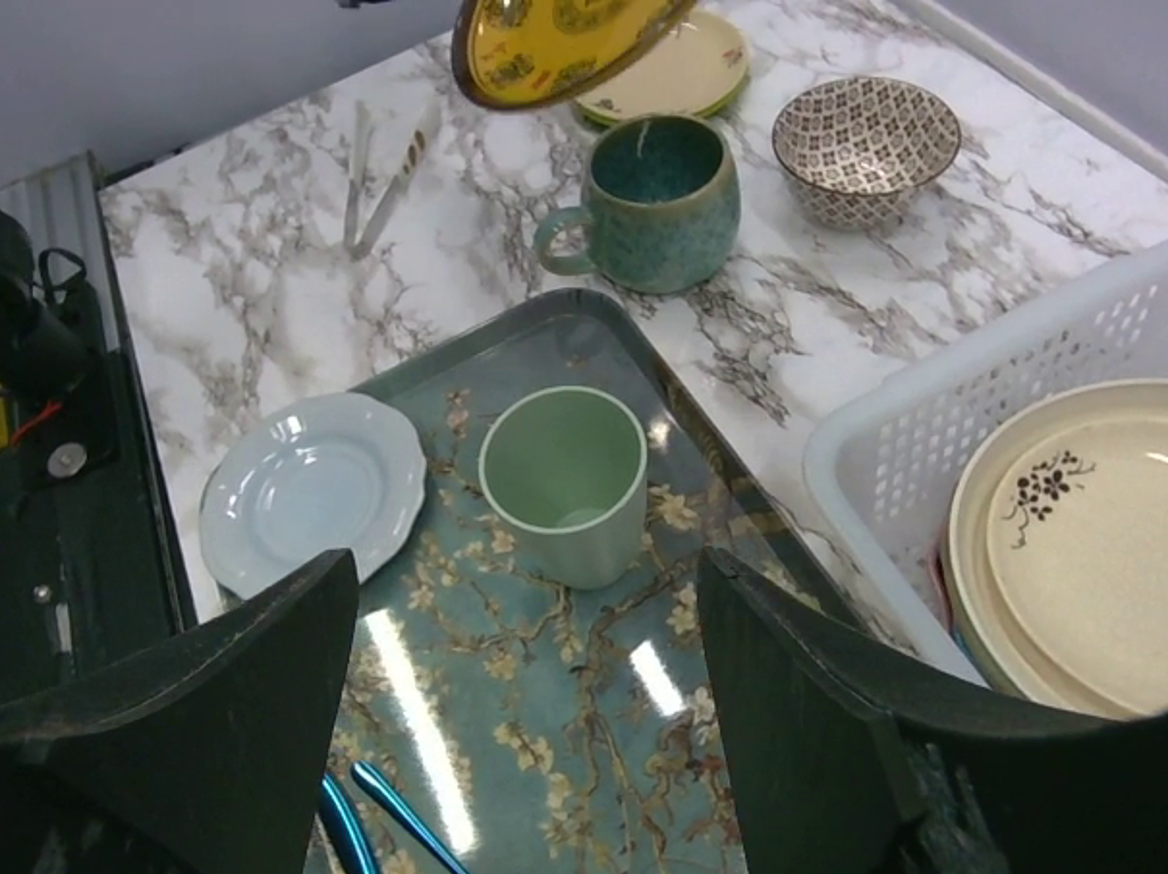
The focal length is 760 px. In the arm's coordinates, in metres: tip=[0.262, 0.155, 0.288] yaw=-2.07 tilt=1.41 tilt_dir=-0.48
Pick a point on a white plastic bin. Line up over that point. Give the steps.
White plastic bin: pixel (887, 458)
Where the gripper would land: (624, 780)
Gap right in the image ≈ 0.140 m
Gap up in the image ≈ 0.131 m
Image right, in the arm's axes = (cos(yaw), sin(yaw)) = (cos(-2.07), sin(-2.07)) = (-0.479, -0.878)
Image up, in the arm's axes = (-sin(yaw), cos(yaw)) = (0.878, -0.479)
Move = gap right × image right + gap up × image up = 0.140 × (-0.479, -0.878) + 0.131 × (0.878, -0.479) = (0.048, -0.186) m
New position = tip + move = (0.262, 0.155) + (0.048, -0.186) = (0.310, -0.031) m
Length of the move = √(0.048² + (-0.186)²) = 0.192 m
Already lined up (within 0.02 m)? 0.192 ≥ 0.02, so no
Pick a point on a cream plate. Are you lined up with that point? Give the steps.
Cream plate: pixel (1080, 502)
Where the gripper would land: (624, 780)
Gap right in the image ≈ 0.231 m
Gap up in the image ≈ 0.109 m
Image right, in the arm's axes = (cos(yaw), sin(yaw)) = (cos(-2.07), sin(-2.07)) = (-0.479, -0.878)
Image up, in the arm's axes = (-sin(yaw), cos(yaw)) = (0.878, -0.479)
Move = gap right × image right + gap up × image up = 0.231 × (-0.479, -0.878) + 0.109 × (0.878, -0.479) = (-0.015, -0.255) m
New position = tip + move = (0.262, 0.155) + (-0.015, -0.255) = (0.247, -0.100) m
Length of the move = √((-0.015)² + (-0.255)²) = 0.255 m
Lined up (within 0.02 m)? 0.255 ≥ 0.02, so no
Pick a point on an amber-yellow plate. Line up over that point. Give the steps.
Amber-yellow plate: pixel (522, 53)
Where the gripper would land: (624, 780)
Gap right in the image ≈ -0.014 m
Gap up in the image ≈ 0.267 m
Image right, in the arm's axes = (cos(yaw), sin(yaw)) = (cos(-2.07), sin(-2.07)) = (-0.479, -0.878)
Image up, in the arm's axes = (-sin(yaw), cos(yaw)) = (0.878, -0.479)
Move = gap right × image right + gap up × image up = -0.014 × (-0.479, -0.878) + 0.267 × (0.878, -0.479) = (0.241, -0.116) m
New position = tip + move = (0.262, 0.155) + (0.241, -0.116) = (0.503, 0.039) m
Length of the move = √(0.241² + (-0.116)²) = 0.267 m
Already lined up (within 0.02 m)? 0.267 ≥ 0.02, so no
